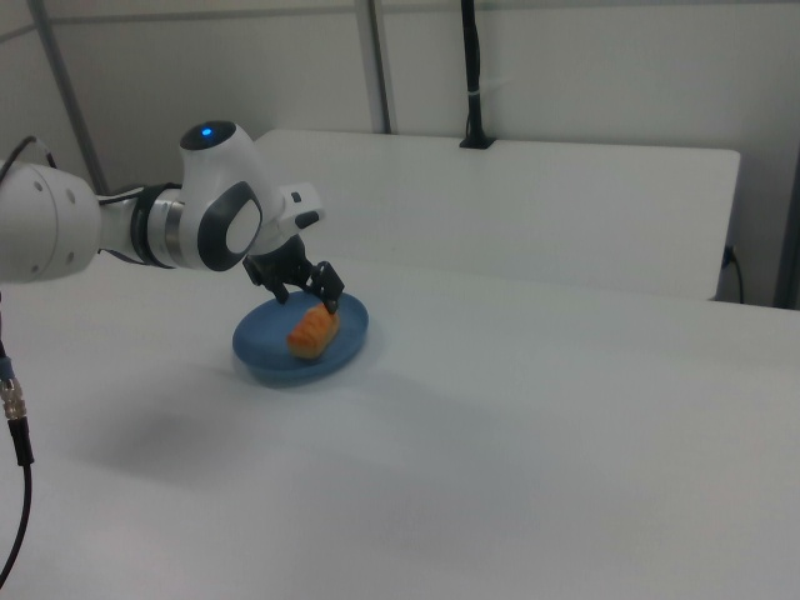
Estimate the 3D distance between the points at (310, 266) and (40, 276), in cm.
44.3
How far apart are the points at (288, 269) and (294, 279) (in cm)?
3.6
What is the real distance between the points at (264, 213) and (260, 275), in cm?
20.5
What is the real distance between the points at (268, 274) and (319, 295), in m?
0.086
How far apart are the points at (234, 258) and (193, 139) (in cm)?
14.8
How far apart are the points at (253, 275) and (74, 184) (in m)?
0.457
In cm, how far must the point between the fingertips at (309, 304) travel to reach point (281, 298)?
4.5
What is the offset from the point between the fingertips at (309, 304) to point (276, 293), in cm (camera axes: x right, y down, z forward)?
-4.9, -1.7, -0.6
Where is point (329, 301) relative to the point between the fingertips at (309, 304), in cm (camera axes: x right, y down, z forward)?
3.5, -0.4, -4.9
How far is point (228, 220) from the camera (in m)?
0.876
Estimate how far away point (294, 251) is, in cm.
104.4
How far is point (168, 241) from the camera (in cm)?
88.2
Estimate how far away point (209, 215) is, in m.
0.868
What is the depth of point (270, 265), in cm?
103.8
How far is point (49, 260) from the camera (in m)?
0.668
